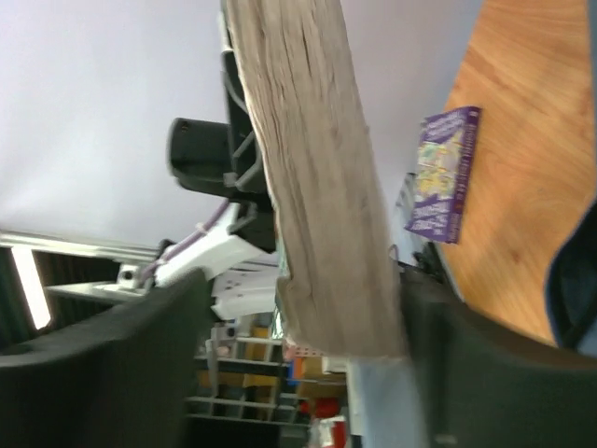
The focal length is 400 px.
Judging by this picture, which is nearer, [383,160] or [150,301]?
[150,301]

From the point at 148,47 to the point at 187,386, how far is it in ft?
2.295

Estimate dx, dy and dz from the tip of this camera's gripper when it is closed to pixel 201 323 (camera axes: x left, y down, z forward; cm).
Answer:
(3.6, 1.5, -0.9)

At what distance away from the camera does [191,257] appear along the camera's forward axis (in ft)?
1.655

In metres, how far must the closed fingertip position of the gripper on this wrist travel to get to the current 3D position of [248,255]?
0.333

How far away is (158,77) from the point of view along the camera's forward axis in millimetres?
721

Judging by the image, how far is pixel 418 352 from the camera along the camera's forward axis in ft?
0.391

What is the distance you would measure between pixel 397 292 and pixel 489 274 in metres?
0.391

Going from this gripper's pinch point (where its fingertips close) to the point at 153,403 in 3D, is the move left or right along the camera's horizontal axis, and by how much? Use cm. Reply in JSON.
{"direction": "left", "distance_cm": 3.8}

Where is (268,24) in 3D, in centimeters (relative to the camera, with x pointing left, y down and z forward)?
(0.9, -6.4, 12.8)

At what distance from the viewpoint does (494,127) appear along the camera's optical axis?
1.653 ft

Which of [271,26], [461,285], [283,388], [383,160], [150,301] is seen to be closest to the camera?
[150,301]

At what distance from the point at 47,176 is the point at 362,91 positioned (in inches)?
26.04

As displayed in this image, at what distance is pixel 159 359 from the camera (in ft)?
0.343

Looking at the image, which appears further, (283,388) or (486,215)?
(283,388)

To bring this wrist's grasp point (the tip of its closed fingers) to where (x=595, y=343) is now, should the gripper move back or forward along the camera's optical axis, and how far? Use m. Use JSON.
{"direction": "forward", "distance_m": 0.077}

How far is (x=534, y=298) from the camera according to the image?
0.383 meters

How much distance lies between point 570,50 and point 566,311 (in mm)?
277

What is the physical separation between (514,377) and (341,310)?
0.074m

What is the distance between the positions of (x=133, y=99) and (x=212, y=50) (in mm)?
177

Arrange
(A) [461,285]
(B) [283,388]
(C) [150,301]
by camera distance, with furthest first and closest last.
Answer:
(B) [283,388], (A) [461,285], (C) [150,301]

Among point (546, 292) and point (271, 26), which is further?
point (546, 292)

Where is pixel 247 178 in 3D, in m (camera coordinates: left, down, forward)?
(0.033, -0.029, 0.263)

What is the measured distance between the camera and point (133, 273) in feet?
3.118

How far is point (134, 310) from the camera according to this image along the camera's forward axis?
0.099 m

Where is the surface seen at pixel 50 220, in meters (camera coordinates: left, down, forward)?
(0.548, -0.007, 0.913)

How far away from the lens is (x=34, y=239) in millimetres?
931
